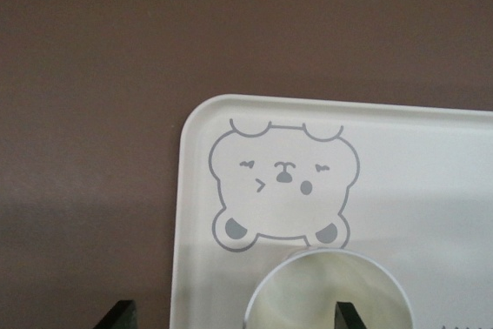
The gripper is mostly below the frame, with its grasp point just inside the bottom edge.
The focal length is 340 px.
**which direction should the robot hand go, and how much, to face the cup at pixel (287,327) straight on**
Right: 3.1 centimeters and down: 3.3 centimeters

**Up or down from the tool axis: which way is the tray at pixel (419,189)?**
Up

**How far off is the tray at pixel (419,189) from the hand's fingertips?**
15.7 centimeters

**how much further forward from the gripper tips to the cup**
5.8 centimeters

